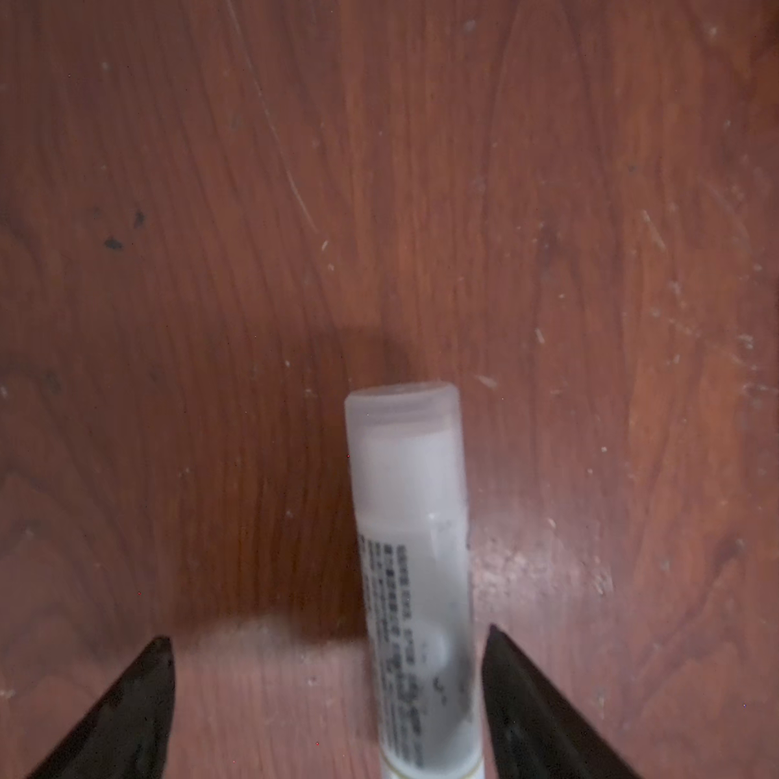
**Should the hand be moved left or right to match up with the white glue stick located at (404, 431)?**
Right, I think.

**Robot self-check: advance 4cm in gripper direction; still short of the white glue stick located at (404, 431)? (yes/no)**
no

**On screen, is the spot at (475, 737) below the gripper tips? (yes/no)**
Yes.

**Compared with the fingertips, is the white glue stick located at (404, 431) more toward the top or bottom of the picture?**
The white glue stick located at (404, 431) is closer to the top edge than the fingertips.

